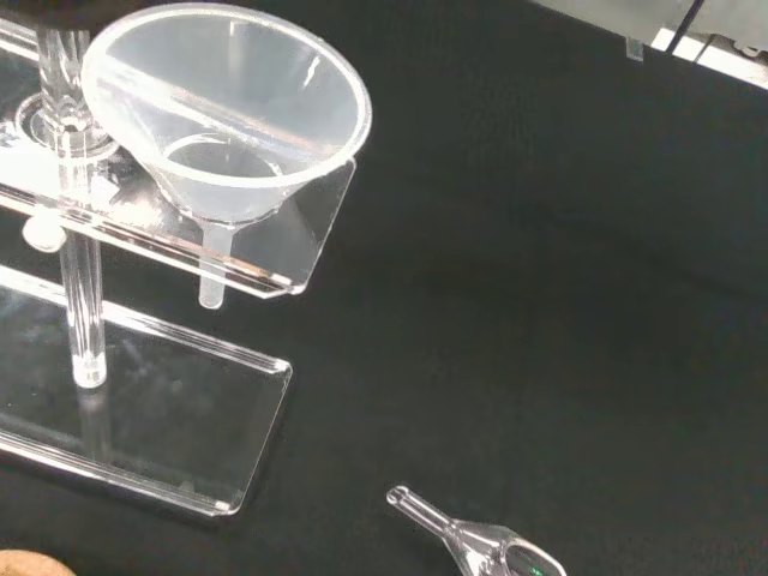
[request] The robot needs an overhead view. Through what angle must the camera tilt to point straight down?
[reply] 41°
